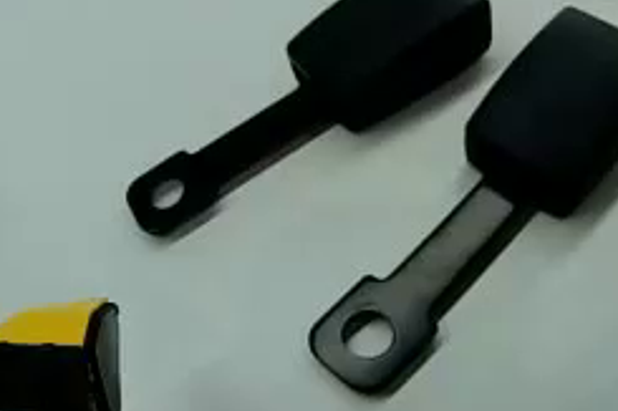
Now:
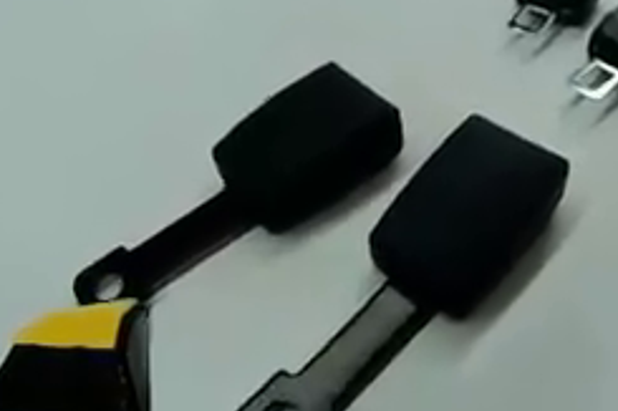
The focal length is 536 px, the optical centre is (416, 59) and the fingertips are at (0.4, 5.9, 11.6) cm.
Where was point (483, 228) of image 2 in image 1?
[588, 117]
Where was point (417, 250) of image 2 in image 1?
[515, 145]
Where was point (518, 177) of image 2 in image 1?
out of view
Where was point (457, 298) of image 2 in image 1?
[560, 196]
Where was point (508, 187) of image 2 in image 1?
[609, 78]
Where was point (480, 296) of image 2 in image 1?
[583, 194]
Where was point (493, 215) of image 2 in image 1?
[595, 107]
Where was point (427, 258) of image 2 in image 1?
[526, 153]
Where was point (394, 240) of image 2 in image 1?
[491, 134]
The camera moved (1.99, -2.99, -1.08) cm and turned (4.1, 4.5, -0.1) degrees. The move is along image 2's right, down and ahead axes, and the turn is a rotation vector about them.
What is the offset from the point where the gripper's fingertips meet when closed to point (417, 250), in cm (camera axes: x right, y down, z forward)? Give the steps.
Match in image 1: (515, 145)
Lens distortion: too large to triangulate
Estimated depth ≈ 18.1 cm
Right of the camera ≈ 0.0 cm
Down from the camera ≈ 6.8 cm
From the fingertips = (right, down, depth) - fingertips = (0.0, 6.8, 18.1) - (0.4, 5.9, 11.6) = (-0.4, 0.9, 6.5) cm
If I closed now, would that point be between the fingertips? no
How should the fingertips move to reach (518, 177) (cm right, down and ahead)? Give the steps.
Match in image 1: out of view, so can't triangulate
Estimated depth ≈ 19.9 cm
Right of the camera ≈ 3.9 cm
Down from the camera ≈ 4.5 cm
From the fingertips = (right, down, depth) - fingertips = (3.9, 4.5, 19.9) - (0.4, 5.9, 11.6) = (3.5, -1.4, 8.3) cm
If I closed now, would that point be between the fingertips? no
